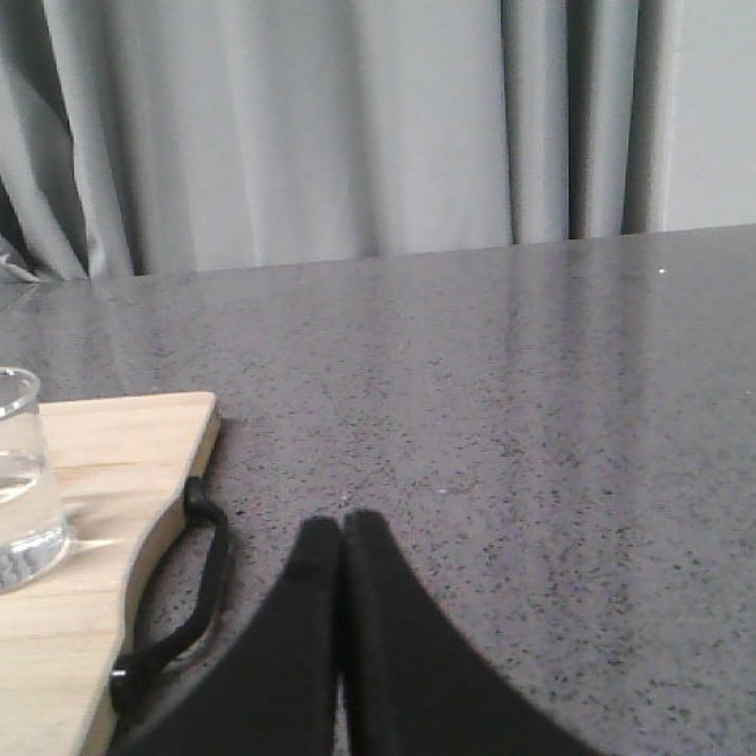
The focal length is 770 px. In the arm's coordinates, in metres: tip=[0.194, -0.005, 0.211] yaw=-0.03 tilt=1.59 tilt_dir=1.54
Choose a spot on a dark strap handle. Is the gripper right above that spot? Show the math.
Dark strap handle: pixel (216, 570)
Going straight down, the gripper lands: below the image
Error right in the image ~ -0.057 m
Error up in the image ~ 0.126 m
Image right, in the arm's axes = (cos(yaw), sin(yaw)) = (cos(-0.03), sin(-0.03)) = (1.000, -0.030)
Image up, in the arm's axes = (-sin(yaw), cos(yaw)) = (0.030, 1.000)
Move = error right * image right + error up * image up = -0.057 * (1.000, -0.030) + 0.126 * (0.030, 1.000) = (-0.053, 0.128) m
Goal = tip + move = (0.194, -0.005) + (-0.053, 0.128) = (0.141, 0.123) m
Distance to move = sqrt((-0.053)**2 + 0.128**2) = 0.139 m
Lined up (within 0.02 m)? 0.139 >= 0.02, so no
